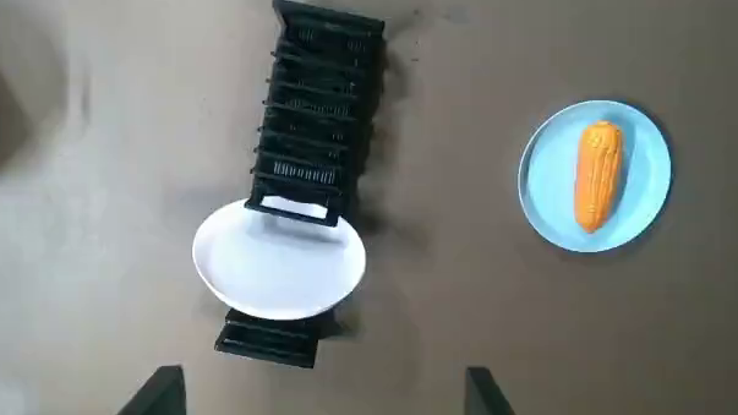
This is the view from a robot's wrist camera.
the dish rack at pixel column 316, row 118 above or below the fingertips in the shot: Above.
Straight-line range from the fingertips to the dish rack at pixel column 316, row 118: 0.42 m.
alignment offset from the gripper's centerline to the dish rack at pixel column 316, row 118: Left by 0.04 m; up by 0.11 m.
